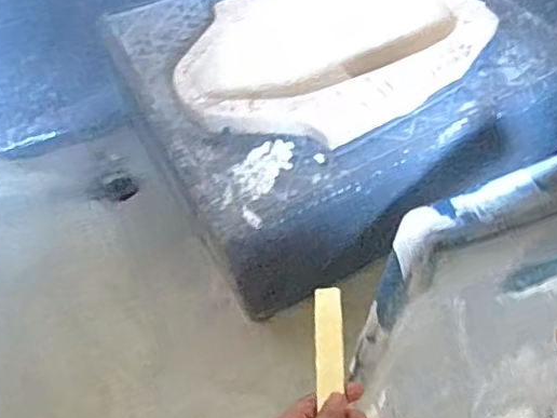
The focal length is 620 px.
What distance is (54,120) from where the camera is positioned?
1258 mm

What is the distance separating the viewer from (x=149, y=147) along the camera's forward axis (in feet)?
4.021

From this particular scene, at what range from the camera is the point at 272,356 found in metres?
0.883

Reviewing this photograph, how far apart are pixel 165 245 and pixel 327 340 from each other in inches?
22.13

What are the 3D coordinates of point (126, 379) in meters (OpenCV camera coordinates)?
(-0.208, 0.239, 0.904)

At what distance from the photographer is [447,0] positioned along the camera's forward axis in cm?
102.7

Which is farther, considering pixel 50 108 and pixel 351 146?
pixel 50 108

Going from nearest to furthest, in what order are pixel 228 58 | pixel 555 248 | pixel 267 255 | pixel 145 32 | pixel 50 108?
pixel 555 248 → pixel 267 255 → pixel 228 58 → pixel 145 32 → pixel 50 108

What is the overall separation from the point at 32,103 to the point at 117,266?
1.283ft

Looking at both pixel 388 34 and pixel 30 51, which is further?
pixel 30 51

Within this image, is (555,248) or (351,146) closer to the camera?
(555,248)

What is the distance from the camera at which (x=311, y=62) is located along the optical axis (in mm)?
1061

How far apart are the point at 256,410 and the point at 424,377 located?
277mm

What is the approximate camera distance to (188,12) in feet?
3.776

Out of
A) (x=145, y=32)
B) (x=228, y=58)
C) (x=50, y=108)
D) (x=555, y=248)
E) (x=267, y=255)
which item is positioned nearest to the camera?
(x=555, y=248)

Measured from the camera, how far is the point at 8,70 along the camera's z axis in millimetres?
1188

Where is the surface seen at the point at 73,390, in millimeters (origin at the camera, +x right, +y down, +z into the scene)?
(-279, 252, 905)

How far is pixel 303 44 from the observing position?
1054mm

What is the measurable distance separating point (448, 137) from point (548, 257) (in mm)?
266

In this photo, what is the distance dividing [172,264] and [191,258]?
32 mm

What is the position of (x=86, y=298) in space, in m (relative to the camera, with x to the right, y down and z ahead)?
(-0.294, 0.140, 1.015)

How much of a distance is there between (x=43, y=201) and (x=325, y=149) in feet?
1.857

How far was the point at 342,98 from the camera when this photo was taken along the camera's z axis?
86.8cm
